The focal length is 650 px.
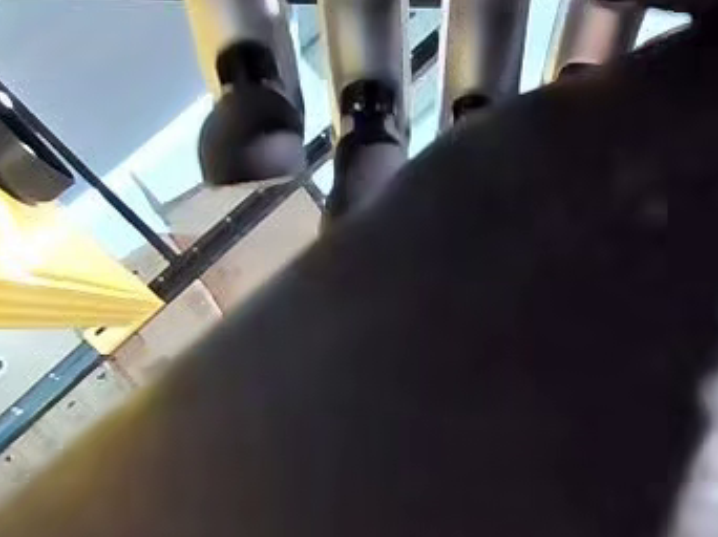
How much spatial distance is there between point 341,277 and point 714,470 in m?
0.032

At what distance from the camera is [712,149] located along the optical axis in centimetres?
5.4

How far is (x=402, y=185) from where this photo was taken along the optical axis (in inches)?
2.57

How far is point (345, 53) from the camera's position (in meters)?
0.117

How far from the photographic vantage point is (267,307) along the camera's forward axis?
0.189 ft

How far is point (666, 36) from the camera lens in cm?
7.0

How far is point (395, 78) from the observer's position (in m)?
0.117

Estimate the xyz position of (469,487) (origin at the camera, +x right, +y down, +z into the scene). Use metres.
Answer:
(0.007, 0.014, 0.040)

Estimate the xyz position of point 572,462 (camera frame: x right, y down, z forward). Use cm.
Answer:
(1.4, 1.3, 4.1)

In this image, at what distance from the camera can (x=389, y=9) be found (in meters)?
0.108

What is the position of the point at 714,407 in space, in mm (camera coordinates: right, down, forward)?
(25, 10, 44)

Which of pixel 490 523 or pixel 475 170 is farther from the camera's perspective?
pixel 475 170

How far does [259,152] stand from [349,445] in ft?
0.264

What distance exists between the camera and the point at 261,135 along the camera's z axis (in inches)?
4.53

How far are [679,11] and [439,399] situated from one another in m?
0.049

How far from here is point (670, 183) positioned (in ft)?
0.178
